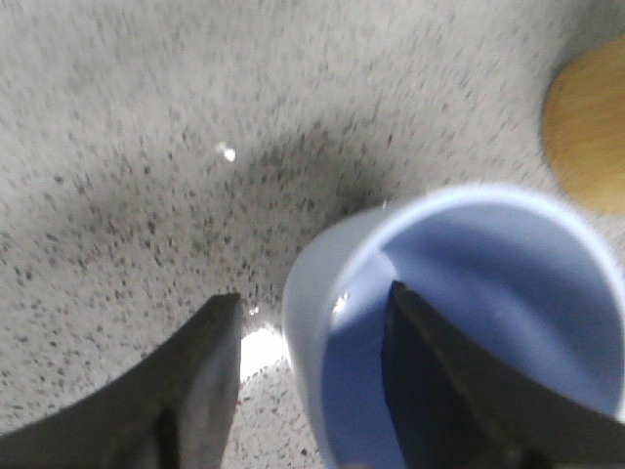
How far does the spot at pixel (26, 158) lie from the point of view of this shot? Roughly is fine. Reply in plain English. The depth is 179 millimetres.
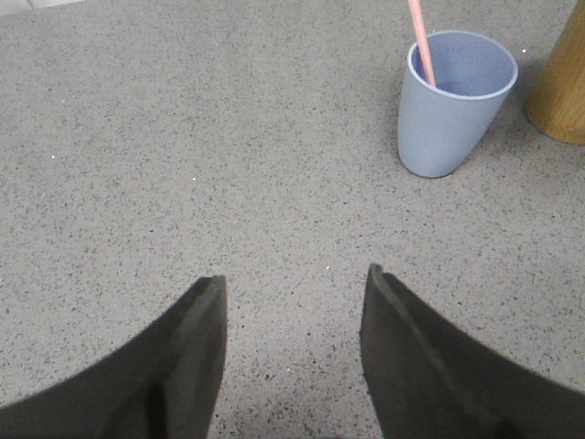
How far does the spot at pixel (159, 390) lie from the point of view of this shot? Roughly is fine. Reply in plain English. The depth is 73 millimetres.
